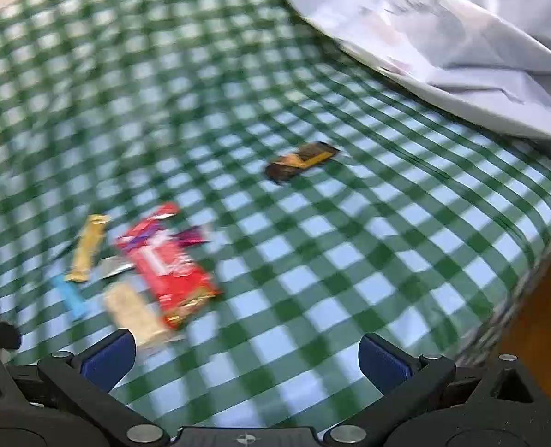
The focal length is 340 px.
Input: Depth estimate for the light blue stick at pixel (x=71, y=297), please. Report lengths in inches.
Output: 16 in from the camera.
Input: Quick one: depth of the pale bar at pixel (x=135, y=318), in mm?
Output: 328 mm, roughly.
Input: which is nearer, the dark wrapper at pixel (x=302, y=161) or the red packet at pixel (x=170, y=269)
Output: That would be the red packet.
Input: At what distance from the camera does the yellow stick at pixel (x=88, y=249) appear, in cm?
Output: The yellow stick at pixel (x=88, y=249) sits about 44 cm away.
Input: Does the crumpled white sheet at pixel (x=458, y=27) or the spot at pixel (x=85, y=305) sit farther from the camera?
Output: The crumpled white sheet at pixel (x=458, y=27) lies farther out.
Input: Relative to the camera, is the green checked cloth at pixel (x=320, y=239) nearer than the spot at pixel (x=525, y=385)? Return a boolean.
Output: False
